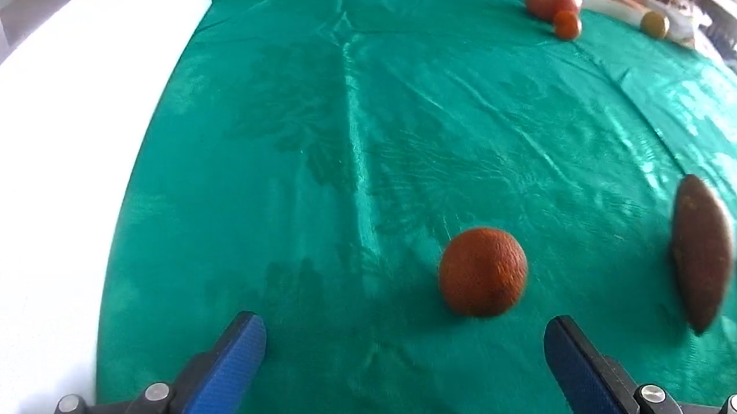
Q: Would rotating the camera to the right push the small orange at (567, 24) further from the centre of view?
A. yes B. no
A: B. no
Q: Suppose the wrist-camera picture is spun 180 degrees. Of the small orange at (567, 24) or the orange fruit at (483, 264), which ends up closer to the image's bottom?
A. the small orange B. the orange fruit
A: A. the small orange
